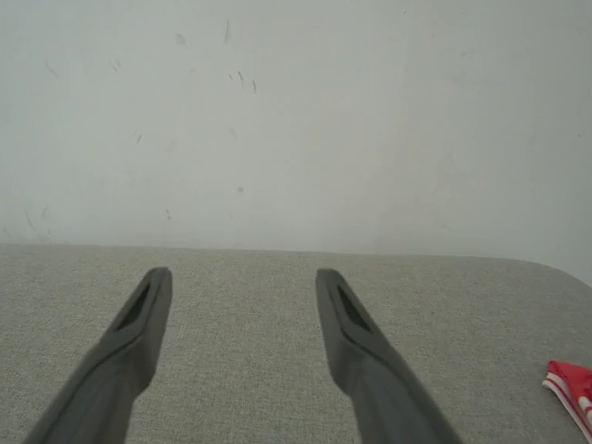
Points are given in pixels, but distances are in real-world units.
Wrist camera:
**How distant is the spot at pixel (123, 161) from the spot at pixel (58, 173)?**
~12.1cm

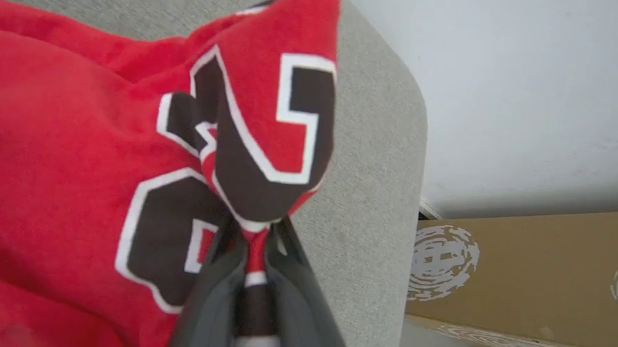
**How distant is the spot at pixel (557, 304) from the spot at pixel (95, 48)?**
~80.1cm

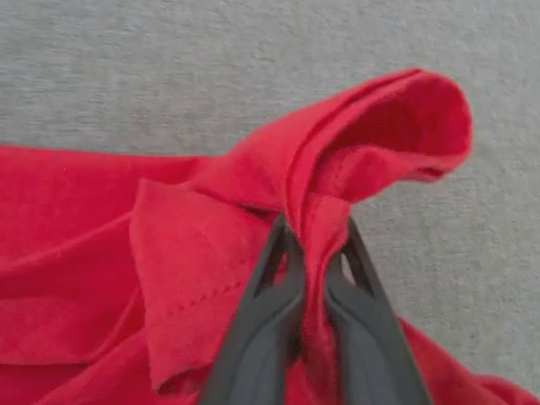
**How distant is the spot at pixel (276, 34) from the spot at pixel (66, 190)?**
~11.4cm

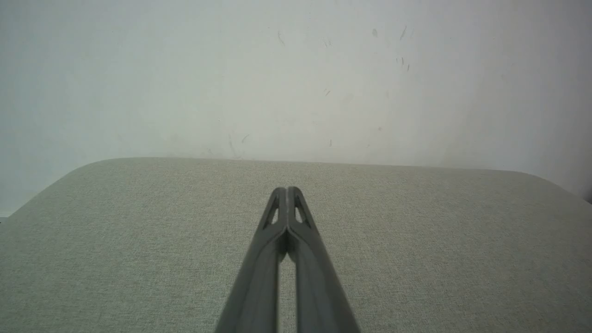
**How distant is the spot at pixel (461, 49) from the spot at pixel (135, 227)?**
~71.0cm

